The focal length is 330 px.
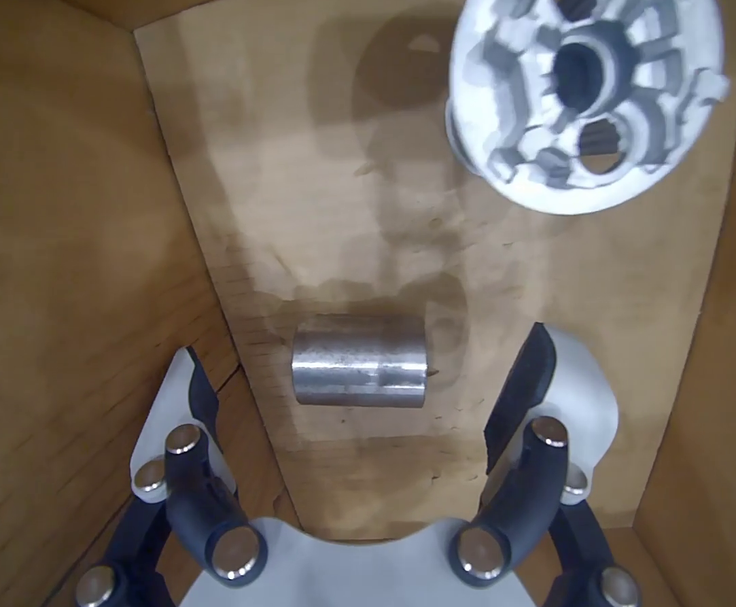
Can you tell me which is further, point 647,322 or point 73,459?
point 647,322

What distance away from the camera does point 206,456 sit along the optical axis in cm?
8.0

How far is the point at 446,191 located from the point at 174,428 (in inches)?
4.76

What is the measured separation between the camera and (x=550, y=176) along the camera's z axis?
73mm

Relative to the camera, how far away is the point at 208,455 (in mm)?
81

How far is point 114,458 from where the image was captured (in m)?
0.093

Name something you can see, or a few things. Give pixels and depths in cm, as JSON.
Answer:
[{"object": "short metal cylinder", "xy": [357, 370], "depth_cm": 12.2}]

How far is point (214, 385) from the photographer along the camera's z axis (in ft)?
0.474

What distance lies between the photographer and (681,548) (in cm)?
14.3

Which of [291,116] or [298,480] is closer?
[291,116]

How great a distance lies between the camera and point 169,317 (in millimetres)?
123

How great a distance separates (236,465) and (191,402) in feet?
0.250

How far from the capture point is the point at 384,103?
0.121 meters

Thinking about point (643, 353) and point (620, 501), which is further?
point (620, 501)

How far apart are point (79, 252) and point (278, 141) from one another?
7.7 cm

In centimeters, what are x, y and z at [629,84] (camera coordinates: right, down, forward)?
(5.5, -4.6, 6.5)

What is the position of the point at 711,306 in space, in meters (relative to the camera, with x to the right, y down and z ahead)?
(0.142, 0.001, 0.125)

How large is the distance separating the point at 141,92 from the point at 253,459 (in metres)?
0.171
